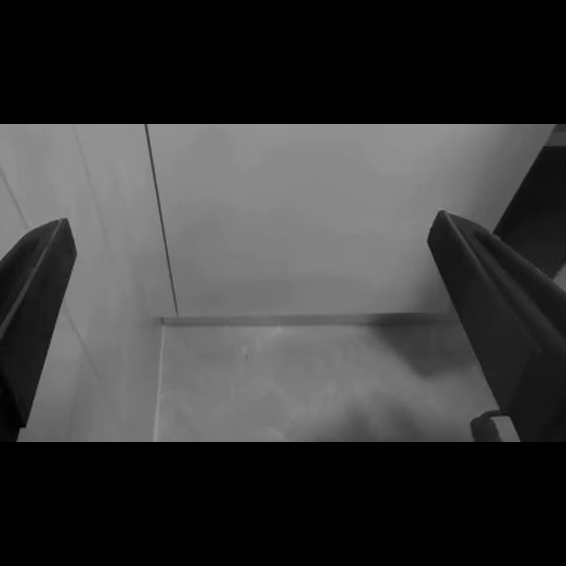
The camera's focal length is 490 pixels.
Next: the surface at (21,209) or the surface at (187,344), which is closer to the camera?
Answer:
surface at (21,209)
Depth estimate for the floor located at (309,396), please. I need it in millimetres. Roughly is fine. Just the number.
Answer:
792
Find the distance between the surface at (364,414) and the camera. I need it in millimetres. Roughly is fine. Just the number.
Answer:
786
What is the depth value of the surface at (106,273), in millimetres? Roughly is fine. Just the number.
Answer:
459
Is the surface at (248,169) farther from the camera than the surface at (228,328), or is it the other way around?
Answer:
surface at (228,328)
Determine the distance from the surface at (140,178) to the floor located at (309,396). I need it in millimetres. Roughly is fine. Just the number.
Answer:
452
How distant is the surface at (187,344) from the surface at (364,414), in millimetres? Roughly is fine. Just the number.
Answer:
303
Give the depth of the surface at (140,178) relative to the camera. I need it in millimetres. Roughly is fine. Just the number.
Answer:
512
